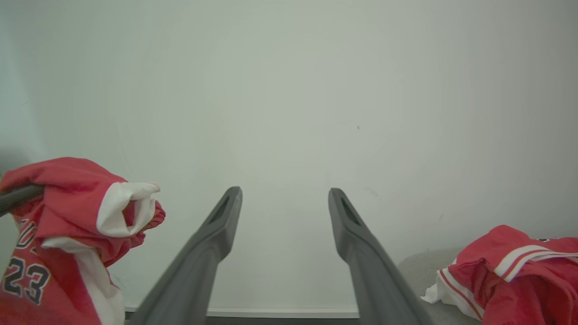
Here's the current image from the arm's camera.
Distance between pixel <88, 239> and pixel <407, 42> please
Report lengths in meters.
Straight line: 0.600m.
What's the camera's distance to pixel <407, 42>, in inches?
The camera is 17.5in from pixel <407, 42>.
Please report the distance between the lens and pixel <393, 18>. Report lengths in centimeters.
The camera is 43.6cm from pixel <393, 18>.
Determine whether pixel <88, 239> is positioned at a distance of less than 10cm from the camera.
no
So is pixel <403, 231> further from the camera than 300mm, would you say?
yes
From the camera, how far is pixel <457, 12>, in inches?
About 16.1in.
